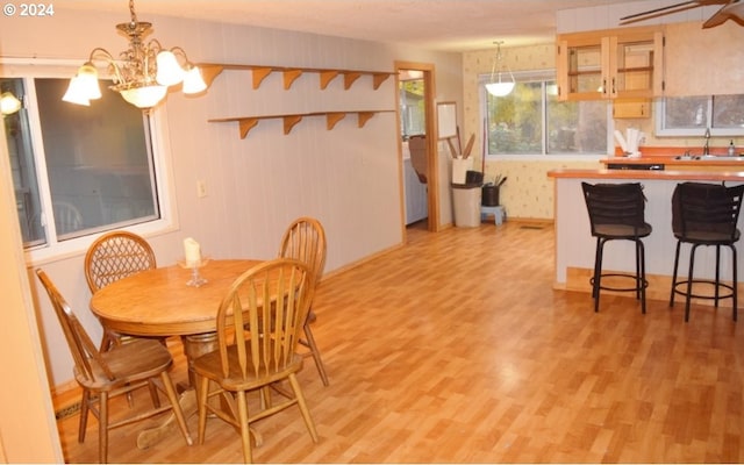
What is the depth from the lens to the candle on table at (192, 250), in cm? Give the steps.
Edge pixels: (190, 237), (193, 267)
Actual span parallel to the image plane ≈ 15.2 cm
Span in the image = √((193 − 190)² + (267 − 237)²) = 30 px
Focal length ≈ 620 px
Distance = focal length × actual span / span in the image = 620 × 15.2 / 30 = 314.1 cm
